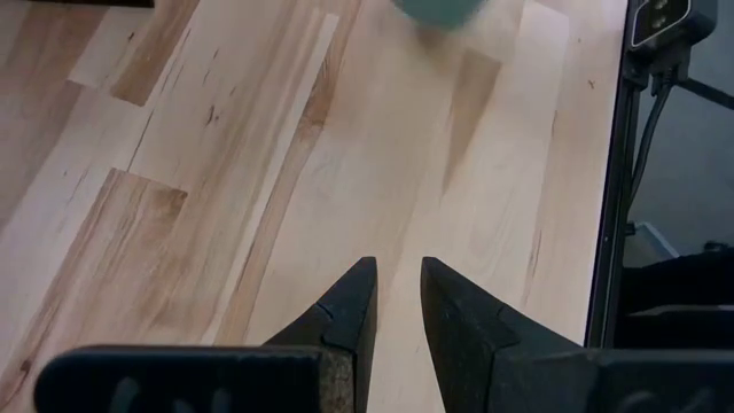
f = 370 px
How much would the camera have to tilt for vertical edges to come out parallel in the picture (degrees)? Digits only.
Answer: 73
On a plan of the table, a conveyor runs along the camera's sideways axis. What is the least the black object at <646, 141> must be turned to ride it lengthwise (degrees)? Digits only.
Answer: 82
